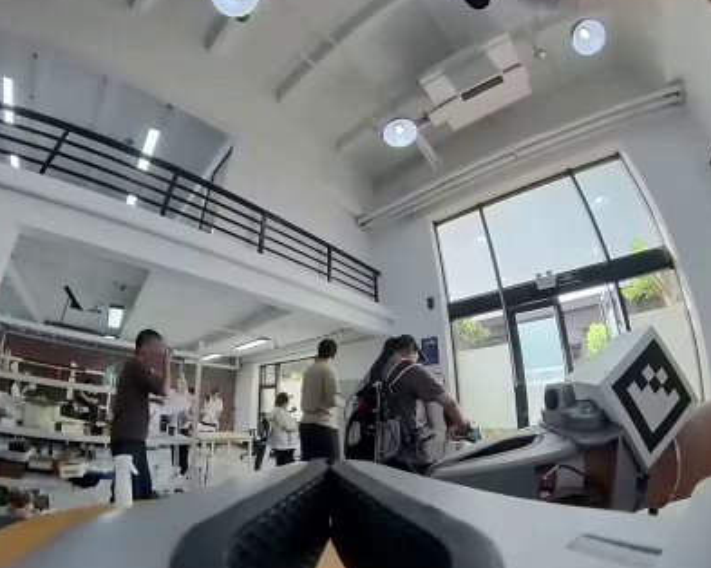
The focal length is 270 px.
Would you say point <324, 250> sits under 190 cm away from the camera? No
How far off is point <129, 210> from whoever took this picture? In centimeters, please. 199.1
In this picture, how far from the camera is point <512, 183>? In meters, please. 4.440
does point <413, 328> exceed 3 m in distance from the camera Yes
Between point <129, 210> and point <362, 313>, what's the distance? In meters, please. 3.428
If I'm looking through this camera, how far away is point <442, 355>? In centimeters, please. 417.0
